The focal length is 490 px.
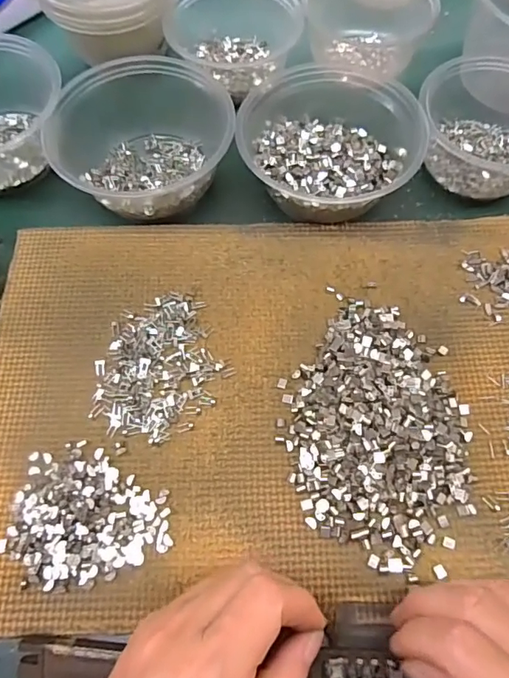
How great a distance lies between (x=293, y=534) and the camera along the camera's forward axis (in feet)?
0.94

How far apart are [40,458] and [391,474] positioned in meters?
0.21

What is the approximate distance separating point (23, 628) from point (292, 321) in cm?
23.5

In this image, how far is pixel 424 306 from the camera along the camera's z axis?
0.35m

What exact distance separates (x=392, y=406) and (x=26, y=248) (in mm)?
287

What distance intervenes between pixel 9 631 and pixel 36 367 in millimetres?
150

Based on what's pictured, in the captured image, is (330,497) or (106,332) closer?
(330,497)

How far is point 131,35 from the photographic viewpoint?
424mm

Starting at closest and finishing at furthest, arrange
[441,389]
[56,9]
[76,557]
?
1. [76,557]
2. [441,389]
3. [56,9]

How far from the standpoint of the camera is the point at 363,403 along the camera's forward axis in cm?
29.8

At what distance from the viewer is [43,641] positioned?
26.4 cm

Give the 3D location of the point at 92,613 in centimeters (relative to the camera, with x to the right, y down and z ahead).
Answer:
(-8.8, 14.8, 27.4)

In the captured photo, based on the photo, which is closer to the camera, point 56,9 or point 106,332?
point 106,332

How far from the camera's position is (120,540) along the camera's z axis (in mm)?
285

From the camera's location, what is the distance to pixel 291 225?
37.5 cm

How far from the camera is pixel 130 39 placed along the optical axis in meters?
0.43

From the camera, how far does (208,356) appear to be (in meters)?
0.33

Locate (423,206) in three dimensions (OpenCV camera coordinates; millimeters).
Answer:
(137, -107, 391)

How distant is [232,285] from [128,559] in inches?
7.35

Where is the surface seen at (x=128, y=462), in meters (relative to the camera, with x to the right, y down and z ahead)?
(-0.077, 0.075, 0.304)

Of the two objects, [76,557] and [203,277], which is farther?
[203,277]

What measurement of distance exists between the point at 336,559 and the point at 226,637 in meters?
0.10

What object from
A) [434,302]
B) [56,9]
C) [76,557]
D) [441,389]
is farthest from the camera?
[56,9]
